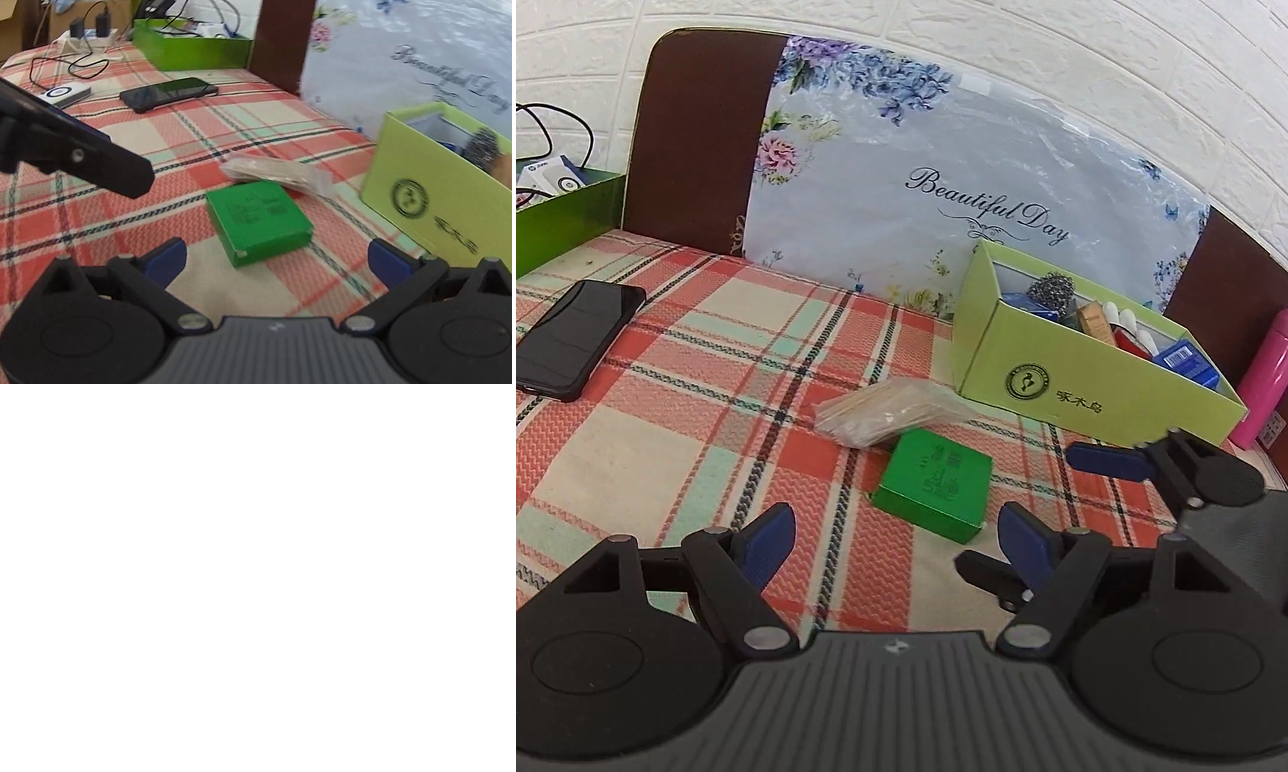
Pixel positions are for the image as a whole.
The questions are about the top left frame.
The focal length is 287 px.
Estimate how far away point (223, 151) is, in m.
0.297
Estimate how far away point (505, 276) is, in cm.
6.5
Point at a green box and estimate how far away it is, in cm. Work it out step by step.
Location: (260, 221)
Endpoints: (217, 231), (298, 207)
Size in pixels = √((298 − 217)² + (231 − 207)²) = 84 px
True size ≈ 6.2 cm
Distance from the camera = focal length × true size ÷ size in pixels = 287 × 6.2 ÷ 84 = 21.2 cm
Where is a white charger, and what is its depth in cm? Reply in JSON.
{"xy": [64, 94], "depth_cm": 31.9}
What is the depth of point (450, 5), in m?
0.269
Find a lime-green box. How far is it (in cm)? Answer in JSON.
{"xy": [448, 213], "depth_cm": 19.5}
